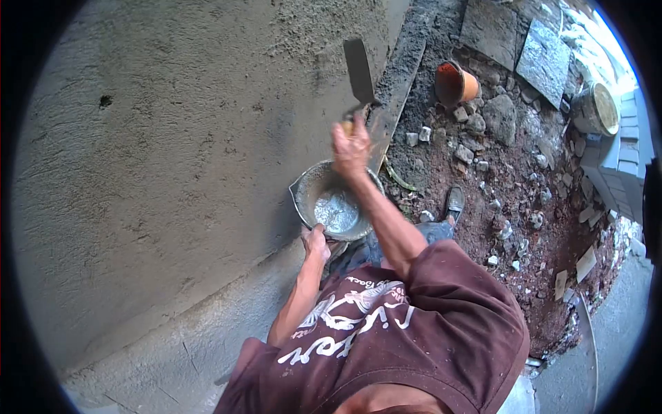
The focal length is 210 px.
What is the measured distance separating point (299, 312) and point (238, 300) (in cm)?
46.0

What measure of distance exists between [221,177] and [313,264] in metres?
0.288

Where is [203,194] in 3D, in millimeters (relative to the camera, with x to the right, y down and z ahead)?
(-261, -31, 357)

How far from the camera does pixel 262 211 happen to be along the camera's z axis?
1.909 feet

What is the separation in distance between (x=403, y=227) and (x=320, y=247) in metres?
0.218

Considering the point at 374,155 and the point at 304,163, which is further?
the point at 374,155

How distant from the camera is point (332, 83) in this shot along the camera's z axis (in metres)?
0.578

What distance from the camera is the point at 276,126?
1.538ft

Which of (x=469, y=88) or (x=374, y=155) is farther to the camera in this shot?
(x=374, y=155)

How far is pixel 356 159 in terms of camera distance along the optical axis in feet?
1.302

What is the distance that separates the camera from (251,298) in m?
0.844

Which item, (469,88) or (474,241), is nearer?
(469,88)

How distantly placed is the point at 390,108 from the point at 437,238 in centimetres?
75.7

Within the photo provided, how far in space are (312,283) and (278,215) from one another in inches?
11.49

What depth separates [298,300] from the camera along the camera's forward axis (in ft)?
1.427

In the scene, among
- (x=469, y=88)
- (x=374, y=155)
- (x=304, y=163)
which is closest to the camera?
(x=304, y=163)

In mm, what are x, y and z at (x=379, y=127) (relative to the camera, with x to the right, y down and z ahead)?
(245, -469, 1118)

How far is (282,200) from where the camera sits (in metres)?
0.657

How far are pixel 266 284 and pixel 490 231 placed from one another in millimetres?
1365

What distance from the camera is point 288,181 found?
63.6 centimetres

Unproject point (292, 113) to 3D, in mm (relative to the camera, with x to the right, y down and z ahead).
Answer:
(-112, -248, 496)

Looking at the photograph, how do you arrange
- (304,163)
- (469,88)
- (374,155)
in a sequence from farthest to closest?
(374,155), (469,88), (304,163)

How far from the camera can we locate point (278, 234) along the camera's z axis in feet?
2.425
